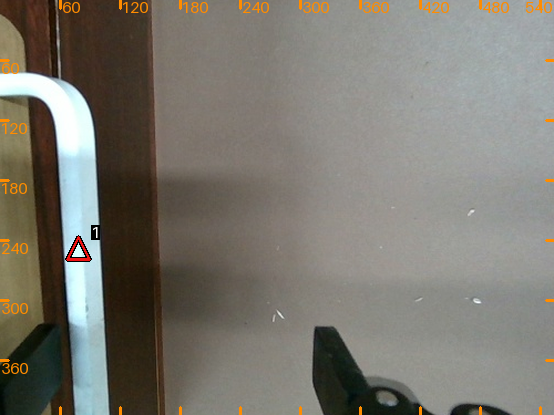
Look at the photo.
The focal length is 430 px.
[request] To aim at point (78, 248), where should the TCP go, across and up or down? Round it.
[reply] 1 inch to the left, then 2 inches up
